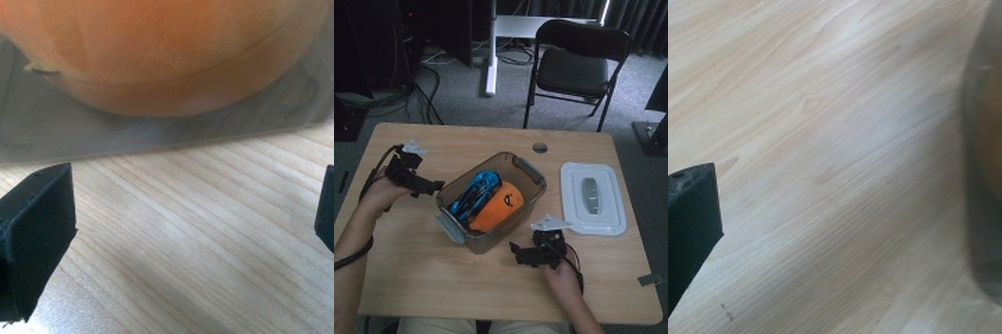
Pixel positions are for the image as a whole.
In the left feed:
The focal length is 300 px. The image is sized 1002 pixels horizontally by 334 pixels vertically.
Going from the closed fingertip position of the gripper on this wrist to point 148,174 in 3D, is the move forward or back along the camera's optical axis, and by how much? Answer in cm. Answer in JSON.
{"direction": "forward", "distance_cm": 2.6}

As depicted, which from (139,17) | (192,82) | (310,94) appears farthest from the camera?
(310,94)

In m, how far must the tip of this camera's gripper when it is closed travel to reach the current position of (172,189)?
0.02

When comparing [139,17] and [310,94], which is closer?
[139,17]

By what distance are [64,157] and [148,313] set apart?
79mm

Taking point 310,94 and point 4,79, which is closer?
point 4,79

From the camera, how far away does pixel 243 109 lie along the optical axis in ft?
0.39

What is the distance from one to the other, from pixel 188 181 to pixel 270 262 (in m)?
0.05

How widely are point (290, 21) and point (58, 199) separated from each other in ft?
0.26

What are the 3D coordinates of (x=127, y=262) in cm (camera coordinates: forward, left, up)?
(11.9, 1.6, -3.8)

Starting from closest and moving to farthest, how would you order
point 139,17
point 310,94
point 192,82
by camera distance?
1. point 139,17
2. point 192,82
3. point 310,94

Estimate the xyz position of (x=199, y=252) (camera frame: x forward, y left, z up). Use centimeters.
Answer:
(11.9, -1.3, -3.4)

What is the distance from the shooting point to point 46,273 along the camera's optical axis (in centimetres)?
7.5

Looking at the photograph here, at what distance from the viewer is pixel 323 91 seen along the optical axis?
119mm

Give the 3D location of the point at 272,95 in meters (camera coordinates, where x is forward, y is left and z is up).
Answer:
(0.114, -0.040, 0.027)

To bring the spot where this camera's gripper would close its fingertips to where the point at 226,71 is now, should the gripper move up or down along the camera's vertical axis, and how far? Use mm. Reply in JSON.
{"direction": "up", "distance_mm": 37}

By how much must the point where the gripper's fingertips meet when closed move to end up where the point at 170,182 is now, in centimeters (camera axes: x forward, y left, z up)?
(2.3, 0.7, -0.1)

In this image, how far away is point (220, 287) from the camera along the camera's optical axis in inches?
4.39

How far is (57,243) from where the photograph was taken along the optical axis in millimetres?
80

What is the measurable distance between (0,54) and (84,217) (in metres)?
0.07

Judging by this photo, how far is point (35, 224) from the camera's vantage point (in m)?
0.07

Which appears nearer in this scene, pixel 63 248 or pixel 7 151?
pixel 63 248

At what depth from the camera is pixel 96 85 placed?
90 millimetres

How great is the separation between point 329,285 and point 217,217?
0.152 feet

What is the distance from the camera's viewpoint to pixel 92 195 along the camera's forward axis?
135 millimetres

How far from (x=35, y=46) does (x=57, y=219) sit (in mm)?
47

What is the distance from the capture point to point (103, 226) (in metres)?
0.13
